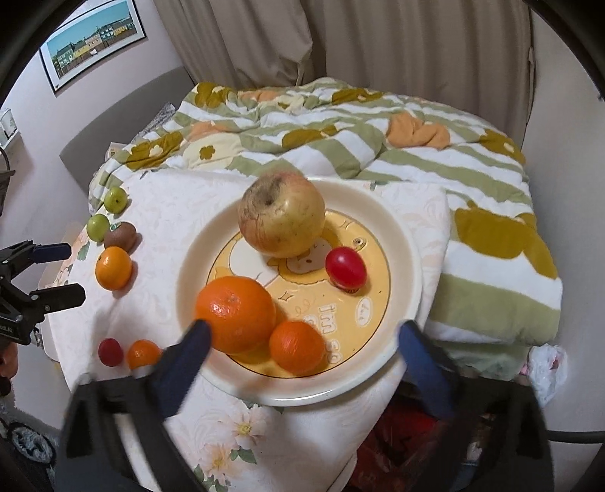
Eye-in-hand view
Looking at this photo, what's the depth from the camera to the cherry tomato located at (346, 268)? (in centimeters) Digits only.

16.4

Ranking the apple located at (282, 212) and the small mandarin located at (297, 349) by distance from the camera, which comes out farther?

apple

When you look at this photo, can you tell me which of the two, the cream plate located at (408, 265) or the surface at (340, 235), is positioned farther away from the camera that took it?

surface at (340, 235)

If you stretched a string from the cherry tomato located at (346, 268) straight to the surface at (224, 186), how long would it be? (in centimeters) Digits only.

22.8

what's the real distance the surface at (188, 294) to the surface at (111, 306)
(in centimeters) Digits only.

16.3

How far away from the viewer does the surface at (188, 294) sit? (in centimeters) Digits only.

18.5

